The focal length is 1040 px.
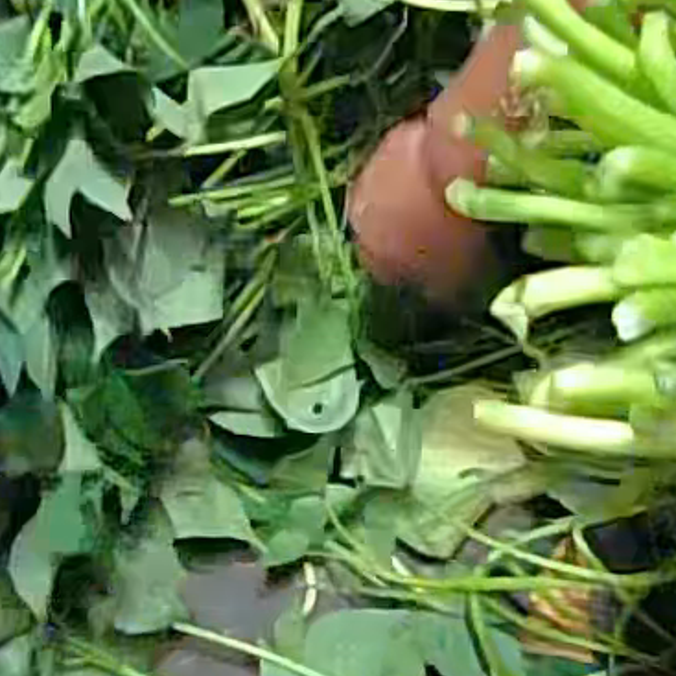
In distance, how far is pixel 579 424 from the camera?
0.657 feet

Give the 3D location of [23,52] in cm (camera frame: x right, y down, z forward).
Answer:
(-15.0, -13.5, 49.8)

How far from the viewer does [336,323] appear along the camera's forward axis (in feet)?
1.933

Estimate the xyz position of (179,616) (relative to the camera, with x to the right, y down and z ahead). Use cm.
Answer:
(-9.2, 16.1, 59.0)

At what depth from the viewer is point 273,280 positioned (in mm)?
596

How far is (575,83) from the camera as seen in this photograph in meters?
0.192

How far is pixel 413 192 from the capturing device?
1.618 feet

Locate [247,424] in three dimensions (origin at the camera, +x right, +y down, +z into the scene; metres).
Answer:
(-0.054, 0.052, 0.610)

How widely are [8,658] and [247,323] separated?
0.233 metres

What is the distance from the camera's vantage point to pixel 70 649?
58.1cm

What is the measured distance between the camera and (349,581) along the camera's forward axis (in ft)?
1.997

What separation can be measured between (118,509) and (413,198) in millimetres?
225

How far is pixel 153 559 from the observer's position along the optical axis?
1.998ft

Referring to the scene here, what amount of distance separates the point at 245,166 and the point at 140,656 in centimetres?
28.8

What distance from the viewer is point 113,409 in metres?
0.529

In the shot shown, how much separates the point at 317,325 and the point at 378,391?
2.01 inches

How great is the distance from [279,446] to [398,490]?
75 millimetres
